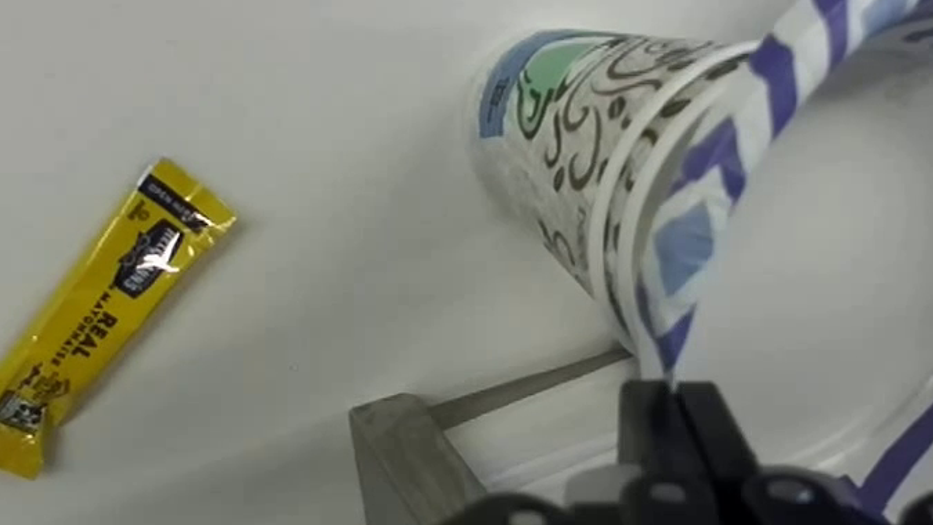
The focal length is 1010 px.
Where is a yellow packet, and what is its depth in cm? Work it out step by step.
Location: (85, 323)
Endpoints: (50, 297), (122, 353)
Size in the image = √((122 − 50)² + (353 − 297)²) = 91 px
Actual size ≈ 2.7 cm
Depth = focal length × actual size / size in the image = 1010 × 2.7 / 91 = 30.0 cm
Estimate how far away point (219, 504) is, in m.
0.356
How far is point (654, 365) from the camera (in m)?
0.171
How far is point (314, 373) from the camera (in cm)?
35.1
